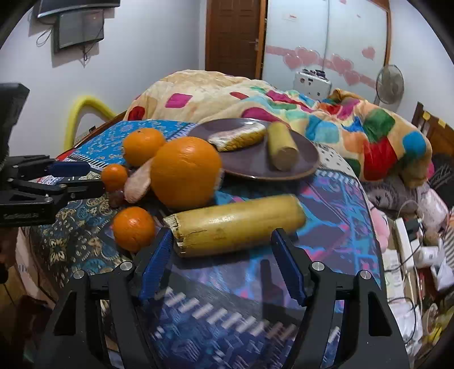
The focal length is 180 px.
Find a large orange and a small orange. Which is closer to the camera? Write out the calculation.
Large orange: at (186, 165), depth ≈ 12.9 cm
Small orange: at (141, 145), depth ≈ 19.6 cm
Comparison: 12.9 < 19.6
Closer to the camera: large orange
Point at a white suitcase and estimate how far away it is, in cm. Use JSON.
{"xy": [311, 83], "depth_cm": 126.1}
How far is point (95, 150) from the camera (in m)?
0.262
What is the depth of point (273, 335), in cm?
8.2
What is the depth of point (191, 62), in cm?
206.8
